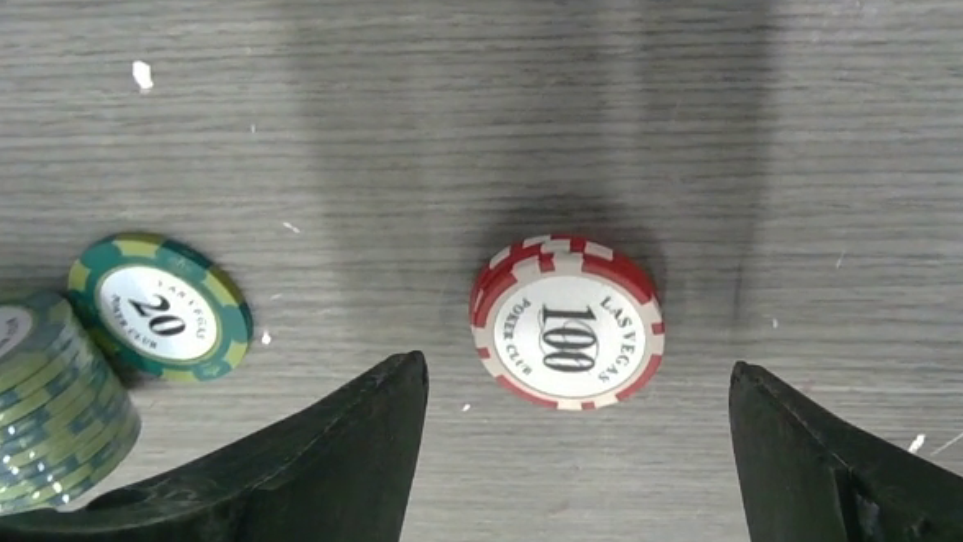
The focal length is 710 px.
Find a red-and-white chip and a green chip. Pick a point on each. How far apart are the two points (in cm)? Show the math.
Red-and-white chip: at (565, 305), depth ~ 14.4 cm
Green chip: at (161, 305), depth ~ 15.8 cm
Offset in the image plane ~ 9.1 cm
Depth offset = 15.8 - 14.4 = 1.4 cm
Straight-line distance = sqrt(offset in the image plane**2 + depth offset**2) = sqrt(9.1**2 + 1.4**2) = 9.2 cm
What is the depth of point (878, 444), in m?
0.099
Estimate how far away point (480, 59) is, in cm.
12.5
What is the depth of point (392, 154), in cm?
13.7
